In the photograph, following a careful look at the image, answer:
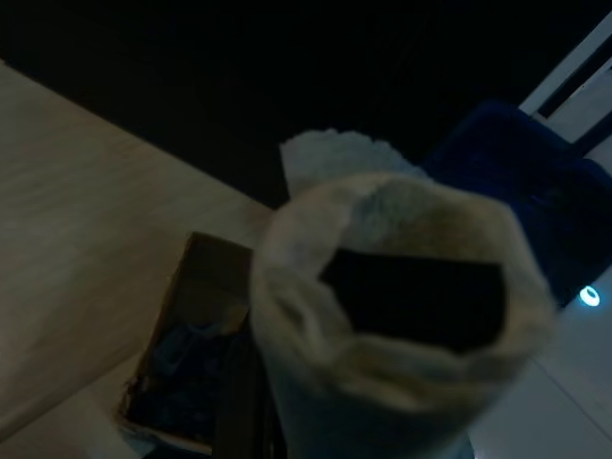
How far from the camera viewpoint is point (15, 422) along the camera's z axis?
64.3 centimetres

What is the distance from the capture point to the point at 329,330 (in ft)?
0.234

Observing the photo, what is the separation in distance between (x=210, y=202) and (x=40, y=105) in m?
0.382

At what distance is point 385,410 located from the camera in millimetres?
70

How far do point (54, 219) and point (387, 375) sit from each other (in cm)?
87.1

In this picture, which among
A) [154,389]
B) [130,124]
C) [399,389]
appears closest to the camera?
[399,389]

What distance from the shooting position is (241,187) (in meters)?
0.953

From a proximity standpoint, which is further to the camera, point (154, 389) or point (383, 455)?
point (154, 389)

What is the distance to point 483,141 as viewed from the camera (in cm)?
56.4

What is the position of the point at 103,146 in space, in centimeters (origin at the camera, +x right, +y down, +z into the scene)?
(-39.3, -16.2, 89.2)

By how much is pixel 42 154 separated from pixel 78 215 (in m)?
0.144

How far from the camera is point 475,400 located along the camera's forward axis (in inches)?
2.71

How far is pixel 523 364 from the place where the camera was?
0.224 ft

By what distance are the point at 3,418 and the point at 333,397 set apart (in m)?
0.750

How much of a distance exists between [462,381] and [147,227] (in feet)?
2.750

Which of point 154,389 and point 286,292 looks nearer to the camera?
point 286,292

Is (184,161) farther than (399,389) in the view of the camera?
Yes

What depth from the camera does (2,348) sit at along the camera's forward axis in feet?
2.269

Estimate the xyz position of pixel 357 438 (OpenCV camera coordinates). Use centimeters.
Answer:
(0.8, 3.3, 7.6)

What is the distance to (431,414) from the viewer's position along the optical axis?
0.231ft

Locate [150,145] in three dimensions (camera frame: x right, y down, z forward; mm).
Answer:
(-315, -171, 930)

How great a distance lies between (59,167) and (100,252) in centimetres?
18.9

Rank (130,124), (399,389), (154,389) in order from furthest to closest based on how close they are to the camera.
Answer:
(130,124) → (154,389) → (399,389)
